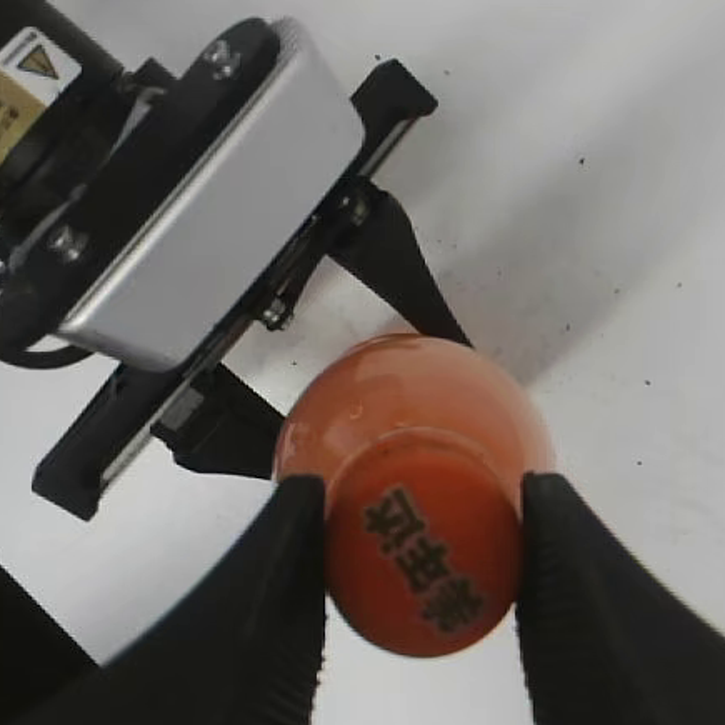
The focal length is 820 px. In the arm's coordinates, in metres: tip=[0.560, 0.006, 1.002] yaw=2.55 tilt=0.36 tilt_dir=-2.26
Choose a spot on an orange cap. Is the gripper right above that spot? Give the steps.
Orange cap: at (427, 565)
Going straight down, the gripper lands at: (426, 541)
Error right in the image ≈ 0.000 m
Error up in the image ≈ -0.001 m
Image right, in the arm's axes = (cos(yaw), sin(yaw)) = (cos(2.55), sin(2.55)) = (-0.830, 0.558)
Image up, in the arm's axes = (-sin(yaw), cos(yaw)) = (-0.558, -0.830)
Move = error right × image right + error up × image up = 0.000 × (-0.830, 0.558) + (-0.001) × (-0.558, -0.830) = (0.001, 0.001) m
Goal = tip + move = (0.560, 0.006) + (0.001, 0.001) = (0.561, 0.007) m
Length of the move = √(0.001² + 0.001²) = 0.001 m
Lined up (within 0.02 m)? 0.001 < 0.02, so yes
